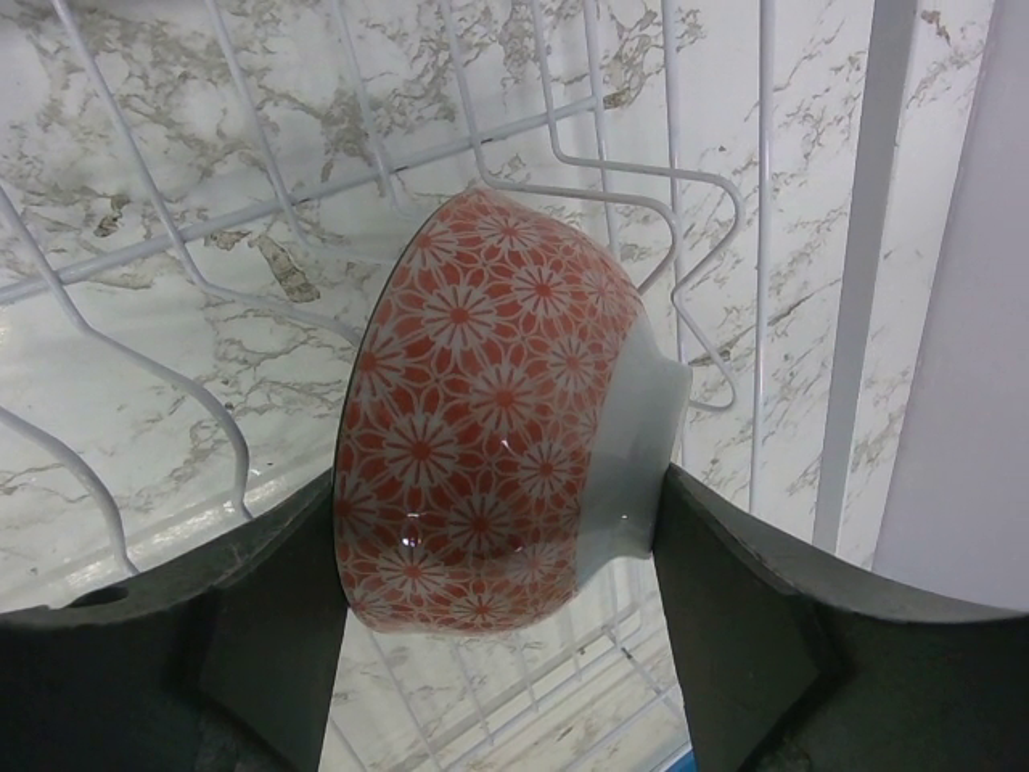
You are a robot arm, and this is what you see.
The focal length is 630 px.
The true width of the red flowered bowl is 6.7 centimeters.
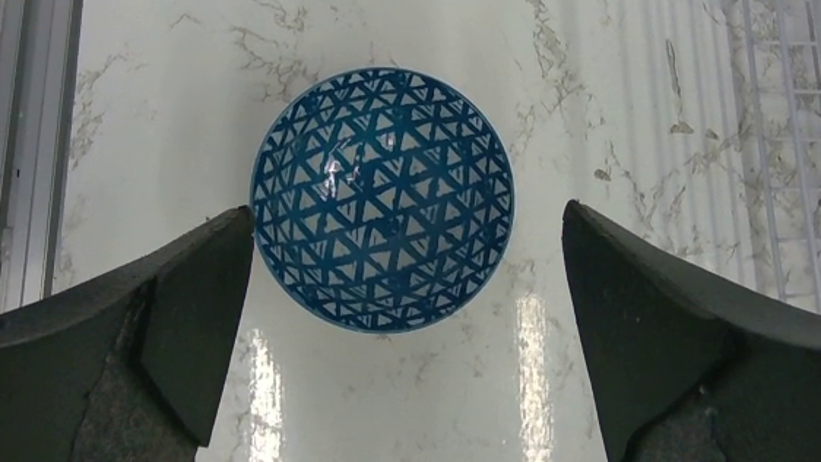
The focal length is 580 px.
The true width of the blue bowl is 11.6 centimeters.
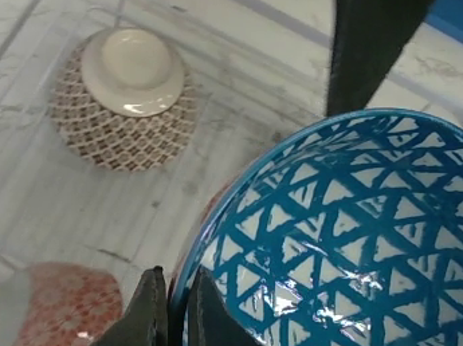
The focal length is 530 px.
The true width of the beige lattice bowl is 10.4 centimeters.
